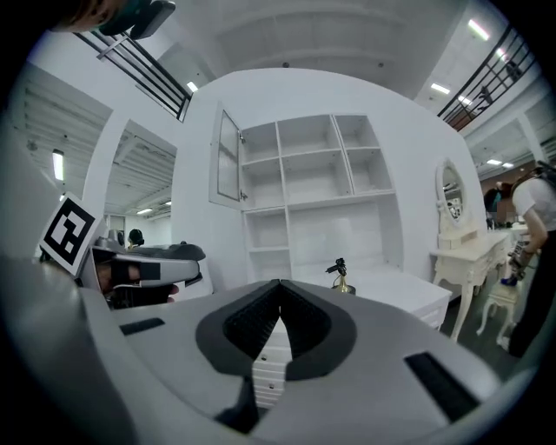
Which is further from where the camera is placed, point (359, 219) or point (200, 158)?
point (200, 158)

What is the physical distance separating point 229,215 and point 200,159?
0.782 m

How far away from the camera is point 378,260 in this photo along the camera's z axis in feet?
2.668

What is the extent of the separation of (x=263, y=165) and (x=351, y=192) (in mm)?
582

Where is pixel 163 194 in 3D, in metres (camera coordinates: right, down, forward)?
(-2.939, -0.658, 2.646)

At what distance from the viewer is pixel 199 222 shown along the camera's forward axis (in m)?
1.182

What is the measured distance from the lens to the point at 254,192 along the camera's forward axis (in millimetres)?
1023

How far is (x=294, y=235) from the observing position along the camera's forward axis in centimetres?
97.1

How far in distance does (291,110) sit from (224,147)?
0.887 metres

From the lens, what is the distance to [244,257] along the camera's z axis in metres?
1.057

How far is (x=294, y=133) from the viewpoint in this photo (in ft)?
2.992

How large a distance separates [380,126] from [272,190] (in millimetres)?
1157

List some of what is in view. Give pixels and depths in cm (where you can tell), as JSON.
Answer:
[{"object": "table lamp", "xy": [341, 273], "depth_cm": 56.1}, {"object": "mirror", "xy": [451, 189]}]

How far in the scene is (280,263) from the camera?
95.3cm

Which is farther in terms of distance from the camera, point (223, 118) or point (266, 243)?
point (266, 243)

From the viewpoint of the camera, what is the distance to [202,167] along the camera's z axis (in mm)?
1229

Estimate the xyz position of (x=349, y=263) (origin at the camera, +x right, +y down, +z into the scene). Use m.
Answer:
(0.499, 0.313, 0.856)
